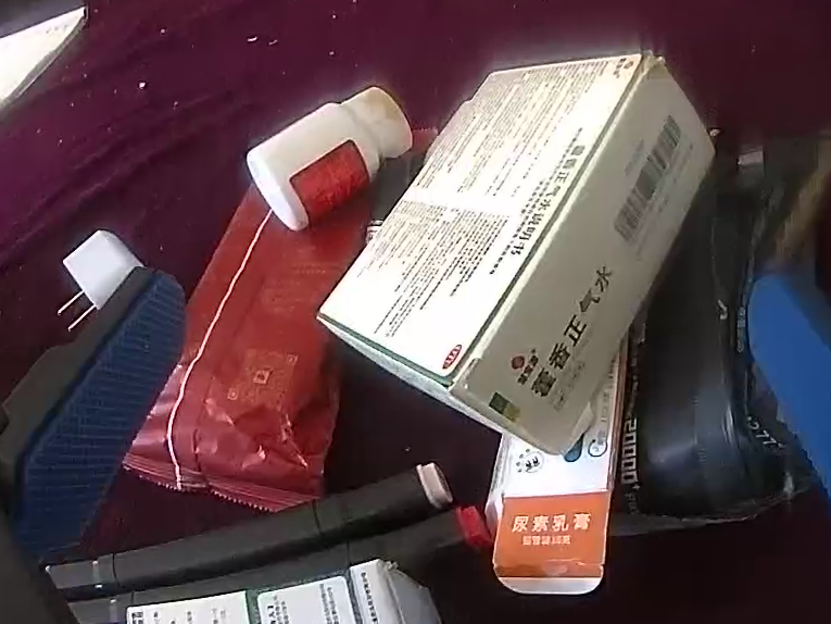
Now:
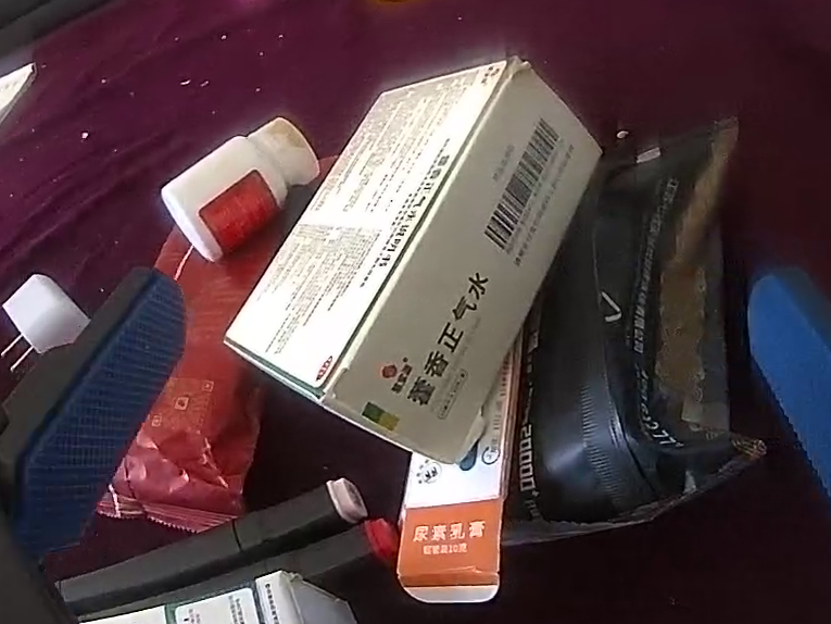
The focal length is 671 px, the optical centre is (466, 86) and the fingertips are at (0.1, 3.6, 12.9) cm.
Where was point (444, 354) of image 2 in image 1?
[568, 346]
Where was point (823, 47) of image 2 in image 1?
out of view
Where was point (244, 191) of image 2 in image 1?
[338, 161]
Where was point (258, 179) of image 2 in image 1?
[352, 149]
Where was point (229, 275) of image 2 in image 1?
[313, 246]
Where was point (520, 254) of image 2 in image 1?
[640, 249]
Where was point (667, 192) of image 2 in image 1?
[773, 198]
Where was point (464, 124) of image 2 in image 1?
[598, 115]
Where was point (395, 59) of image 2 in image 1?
[480, 36]
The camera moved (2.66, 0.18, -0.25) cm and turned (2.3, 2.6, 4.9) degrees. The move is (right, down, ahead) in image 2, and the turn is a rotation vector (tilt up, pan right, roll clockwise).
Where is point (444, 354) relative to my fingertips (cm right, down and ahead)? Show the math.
Match in image 1: (568, 346)
Lens distortion: large, but it has little effect on this depth
Corrected for the turn = (568, 346) rotated by (-2.3, -2.6, -4.9) degrees = (562, 367)
Disparity in x = 562 - 444 = 118 px
Pixels from centre = 562 - 466 = 96 px
Depth = (focal length · move right - pixels from centre · move ahead) / disparity = (671 · 2.66 - 96 · (-0.25)) / 118 = (1784.86 - (-24)) / 118 = 1808.86 / 118 = 15.3 cm
Right of the camera ≈ -0.5 cm
Down from the camera ≈ 6.5 cm
From the fingertips = (right, down, depth) - fingertips = (-0.5, 6.5, 15.3) - (0.1, 3.6, 12.9) = (-0.6, 2.9, 2.4) cm
If I closed now, would that point be between the fingertips? no
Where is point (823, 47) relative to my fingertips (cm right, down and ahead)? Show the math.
Match in image 1: out of view, so can't triangulate
Estimated depth ≈ 24.2 cm
Right of the camera ≈ 14.4 cm
Down from the camera ≈ -1.6 cm
From the fingertips = (right, down, depth) - fingertips = (14.4, -1.6, 24.2) - (0.1, 3.6, 12.9) = (14.3, -5.2, 11.3) cm
If I closed now, would that point be between the fingertips? no
